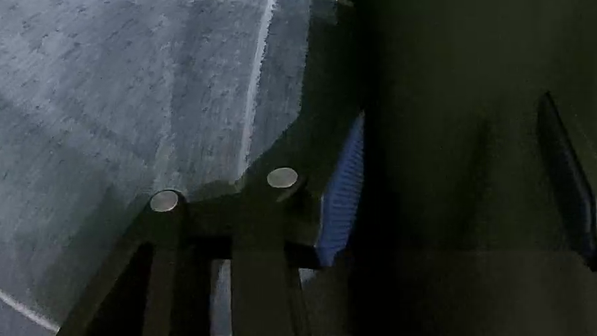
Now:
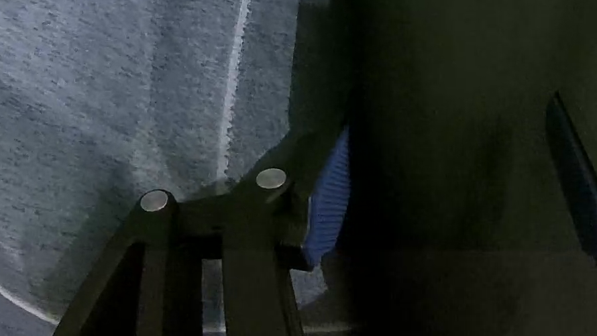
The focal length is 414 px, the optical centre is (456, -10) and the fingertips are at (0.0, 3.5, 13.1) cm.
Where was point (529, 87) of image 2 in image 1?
[524, 108]
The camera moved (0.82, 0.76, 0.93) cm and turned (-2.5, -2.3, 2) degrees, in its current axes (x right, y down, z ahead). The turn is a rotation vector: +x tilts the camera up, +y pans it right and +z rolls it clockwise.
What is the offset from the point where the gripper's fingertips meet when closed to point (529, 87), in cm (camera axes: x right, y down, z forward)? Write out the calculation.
In image 1: (524, 108)
Lens distortion: too large to triangulate
Estimated depth ≈ 14.5 cm
Right of the camera = (x - centre x) * depth / focal length = (529 - 456) * 14.5 / 414 = 2.6 cm
Down from the camera = (y - centre y) * depth / focal length = (87 - (-10)) * 14.5 / 414 = 3.4 cm
Offset = (right, down, depth) - fingertips = (2.6, 3.4, 14.5) - (0.0, 3.5, 13.1) = (2.6, -0.1, 1.4) cm
Between the fingers? maybe
